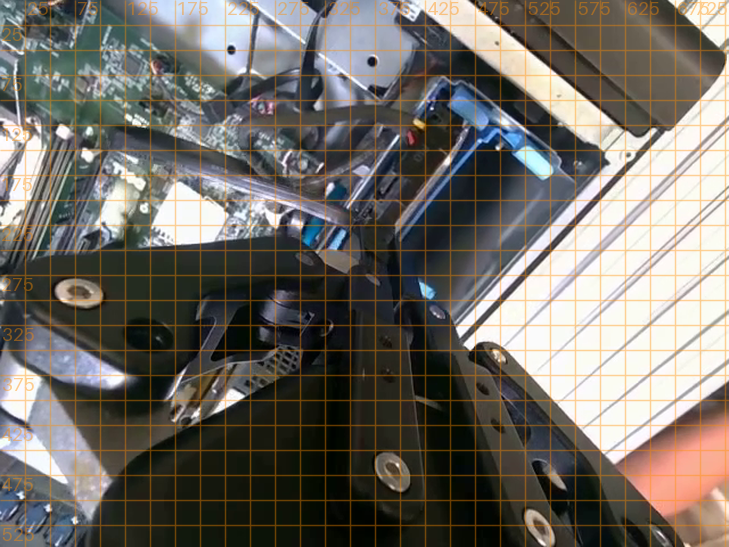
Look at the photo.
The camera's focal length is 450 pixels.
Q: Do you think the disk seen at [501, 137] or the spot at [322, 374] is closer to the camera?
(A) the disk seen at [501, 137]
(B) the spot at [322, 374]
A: (B) the spot at [322, 374]
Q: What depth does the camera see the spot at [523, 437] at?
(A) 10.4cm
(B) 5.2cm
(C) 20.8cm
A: (A) 10.4cm
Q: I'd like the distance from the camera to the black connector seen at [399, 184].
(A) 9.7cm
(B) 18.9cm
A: (B) 18.9cm
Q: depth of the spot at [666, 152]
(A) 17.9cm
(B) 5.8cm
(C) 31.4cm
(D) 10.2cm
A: (C) 31.4cm
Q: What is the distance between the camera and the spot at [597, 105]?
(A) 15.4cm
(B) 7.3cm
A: (A) 15.4cm
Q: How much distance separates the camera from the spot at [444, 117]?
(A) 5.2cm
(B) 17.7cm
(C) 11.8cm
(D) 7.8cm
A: (B) 17.7cm
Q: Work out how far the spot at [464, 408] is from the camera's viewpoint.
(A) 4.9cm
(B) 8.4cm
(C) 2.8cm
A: (B) 8.4cm
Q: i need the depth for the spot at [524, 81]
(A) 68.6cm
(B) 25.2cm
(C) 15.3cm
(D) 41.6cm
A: (C) 15.3cm
